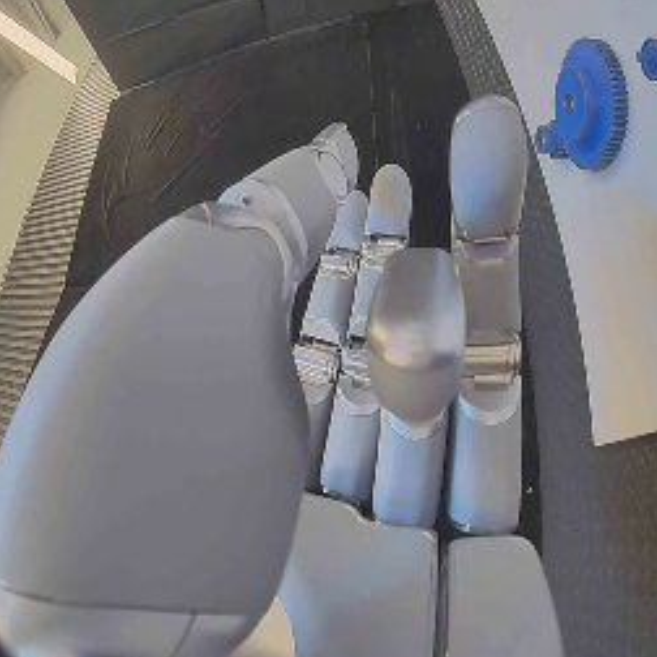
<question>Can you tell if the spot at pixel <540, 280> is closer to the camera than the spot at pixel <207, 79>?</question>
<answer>Yes</answer>
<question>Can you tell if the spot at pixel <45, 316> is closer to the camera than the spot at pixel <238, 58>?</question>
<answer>Yes</answer>
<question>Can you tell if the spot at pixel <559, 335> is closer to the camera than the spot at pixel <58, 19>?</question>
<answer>Yes</answer>
